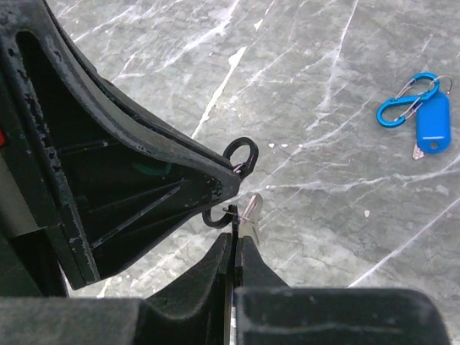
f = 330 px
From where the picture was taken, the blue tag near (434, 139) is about 0.239 meters away.
